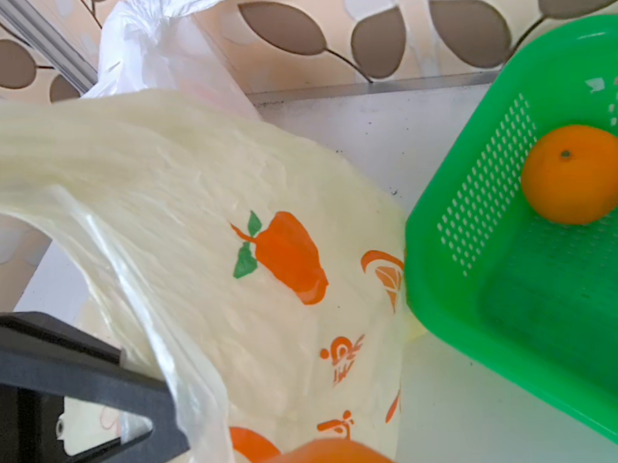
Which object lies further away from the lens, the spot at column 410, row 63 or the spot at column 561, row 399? The spot at column 410, row 63.
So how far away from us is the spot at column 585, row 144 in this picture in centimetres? About 36.0 centimetres.
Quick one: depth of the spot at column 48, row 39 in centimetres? About 73.6 centimetres.
